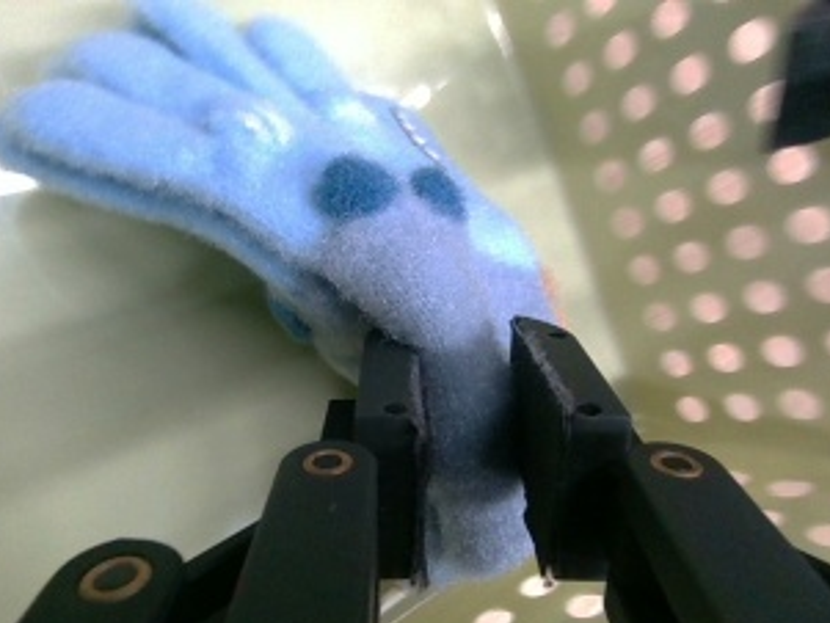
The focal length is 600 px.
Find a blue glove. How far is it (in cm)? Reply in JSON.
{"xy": [197, 125], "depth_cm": 9.0}
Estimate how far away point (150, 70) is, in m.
0.098
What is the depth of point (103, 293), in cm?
13.0
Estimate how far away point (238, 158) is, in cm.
8.7
